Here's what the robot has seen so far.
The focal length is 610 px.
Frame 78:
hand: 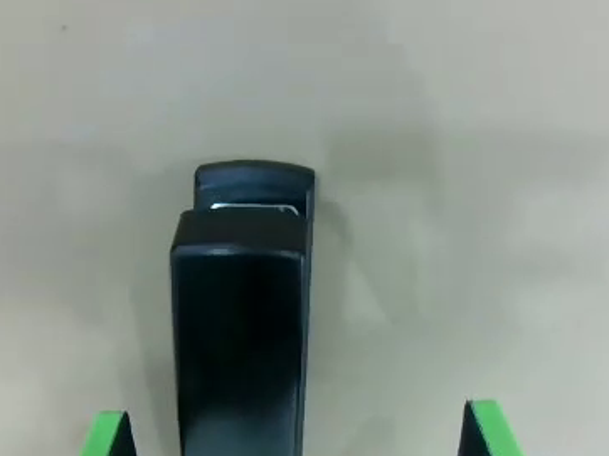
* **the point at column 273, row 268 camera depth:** 115 millimeters
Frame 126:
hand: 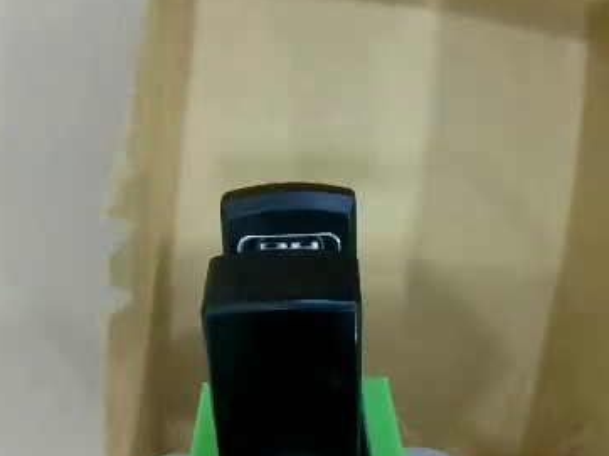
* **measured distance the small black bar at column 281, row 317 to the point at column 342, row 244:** 37 millimeters
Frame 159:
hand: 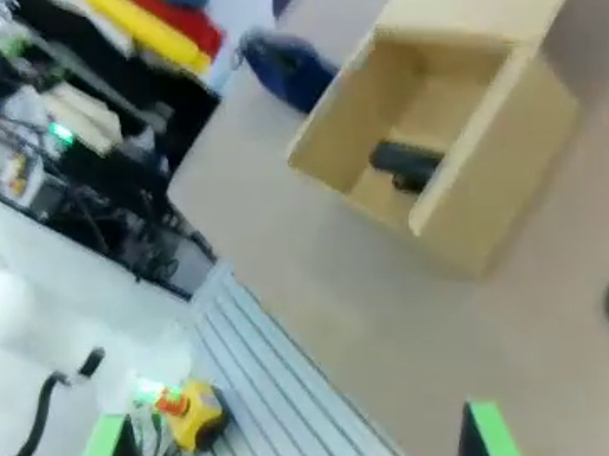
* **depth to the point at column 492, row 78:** 566 millimeters
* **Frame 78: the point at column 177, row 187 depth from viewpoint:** 166 millimeters
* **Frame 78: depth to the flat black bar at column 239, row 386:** 124 millimeters
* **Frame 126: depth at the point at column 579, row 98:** 255 millimeters
